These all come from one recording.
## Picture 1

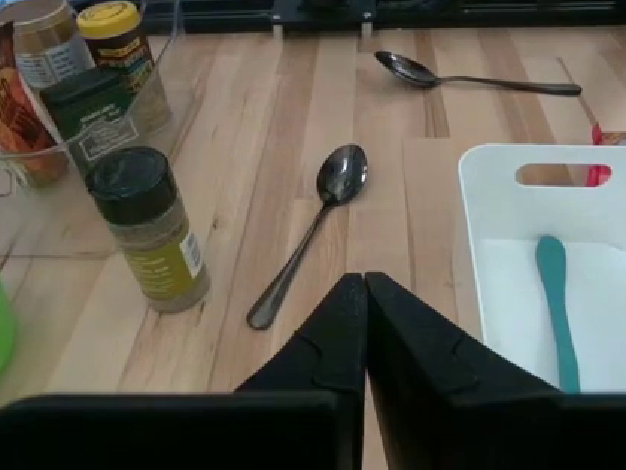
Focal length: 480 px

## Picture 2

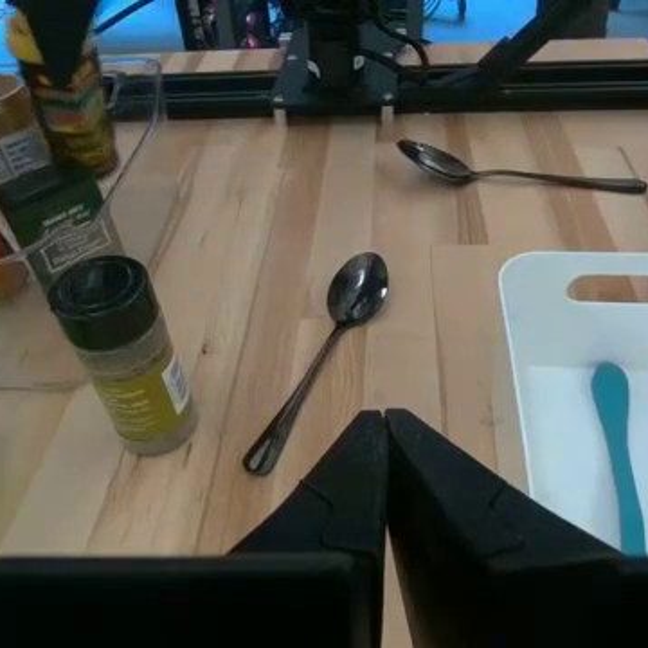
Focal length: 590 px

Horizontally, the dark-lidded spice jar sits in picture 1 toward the left.
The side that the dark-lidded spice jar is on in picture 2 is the left.
